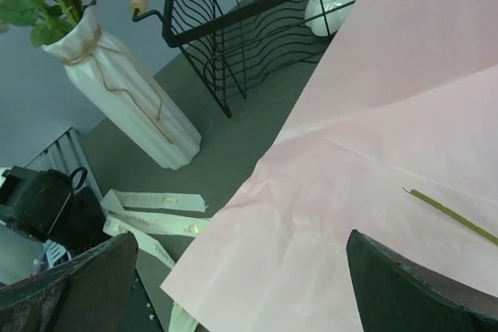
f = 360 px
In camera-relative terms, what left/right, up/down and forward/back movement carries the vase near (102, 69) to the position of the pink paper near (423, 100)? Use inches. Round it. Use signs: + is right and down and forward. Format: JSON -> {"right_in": 15, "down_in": 1, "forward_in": 1}
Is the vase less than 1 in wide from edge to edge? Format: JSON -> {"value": false}
